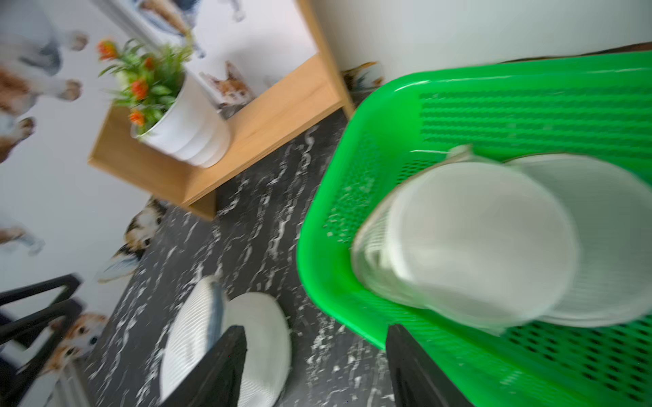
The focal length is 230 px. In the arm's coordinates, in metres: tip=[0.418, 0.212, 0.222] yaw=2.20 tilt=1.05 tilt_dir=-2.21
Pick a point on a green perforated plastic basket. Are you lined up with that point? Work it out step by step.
Green perforated plastic basket: at (574, 105)
Spot straight below the gripper: (381, 341)
Error right in the picture: about 0.194 m
Error up in the picture: about 0.179 m
Picture right, in the arm's axes = (cos(yaw), sin(yaw)) = (cos(2.20), sin(2.20)) = (-0.589, 0.808)
Picture up, in the arm's axes = (-sin(yaw), cos(yaw)) = (-0.808, -0.589)
Move = error right * picture right + error up * picture up = 0.194 * (-0.589, 0.808) + 0.179 * (-0.808, -0.589) = (-0.259, 0.051) m
New position = tip + move = (0.418, 0.212) + (-0.259, 0.051) = (0.159, 0.263) m
Distance to move = sqrt((-0.259)^2 + 0.051^2) = 0.264 m
Lined up (within 0.02 m)? 0.264 >= 0.02, so no
